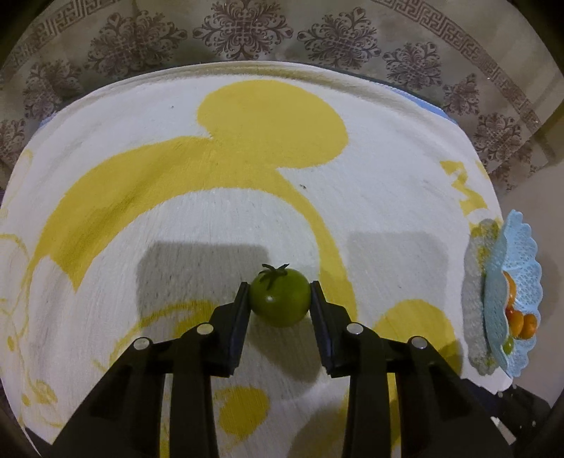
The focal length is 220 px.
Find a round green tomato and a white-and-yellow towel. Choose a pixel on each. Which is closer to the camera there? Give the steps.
Round green tomato: at (280, 299), depth ≈ 10.2 cm
White-and-yellow towel: at (246, 218), depth ≈ 15.7 cm
Depths: 10.2 < 15.7
Closer: round green tomato
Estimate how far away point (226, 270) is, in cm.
14.5
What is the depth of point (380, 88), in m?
0.223
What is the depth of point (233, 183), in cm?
16.3
